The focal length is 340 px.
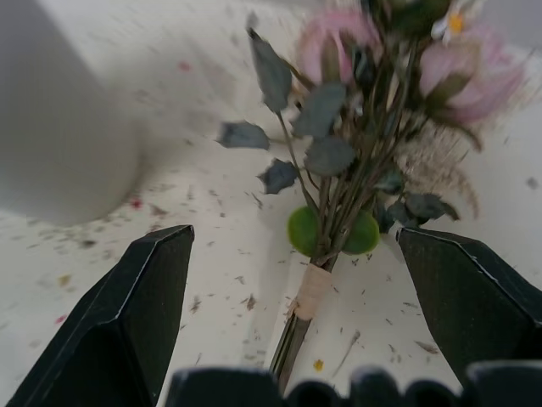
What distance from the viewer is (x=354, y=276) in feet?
0.624

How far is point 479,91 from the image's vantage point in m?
0.137

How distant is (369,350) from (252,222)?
9.4 cm

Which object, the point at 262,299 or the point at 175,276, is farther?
the point at 262,299

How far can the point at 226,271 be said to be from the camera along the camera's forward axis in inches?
7.34

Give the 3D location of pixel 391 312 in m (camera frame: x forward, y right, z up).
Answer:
(0.186, 0.067, -0.060)

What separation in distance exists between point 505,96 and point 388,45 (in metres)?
0.054

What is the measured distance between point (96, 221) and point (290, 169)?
0.376 ft

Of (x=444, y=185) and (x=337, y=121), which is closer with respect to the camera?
(x=337, y=121)

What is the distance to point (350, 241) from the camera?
169 millimetres

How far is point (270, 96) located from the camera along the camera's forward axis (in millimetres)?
155

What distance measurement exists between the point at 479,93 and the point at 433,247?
0.088 metres

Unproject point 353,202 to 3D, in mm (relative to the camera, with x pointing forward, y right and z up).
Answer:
(165, 40, 0)

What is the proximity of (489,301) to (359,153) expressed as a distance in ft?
0.349

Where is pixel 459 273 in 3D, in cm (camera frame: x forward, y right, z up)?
(7.5, 4.2, -1.6)

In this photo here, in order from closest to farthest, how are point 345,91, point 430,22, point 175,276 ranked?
1. point 175,276
2. point 430,22
3. point 345,91

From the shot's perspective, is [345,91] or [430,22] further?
[345,91]

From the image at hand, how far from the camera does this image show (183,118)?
0.690 ft

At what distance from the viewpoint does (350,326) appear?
0.183 metres

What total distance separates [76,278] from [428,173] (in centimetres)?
20.9

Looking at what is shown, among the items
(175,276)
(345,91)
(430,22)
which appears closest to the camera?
(175,276)

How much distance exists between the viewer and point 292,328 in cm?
15.7

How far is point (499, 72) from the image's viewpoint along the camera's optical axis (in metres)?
0.136
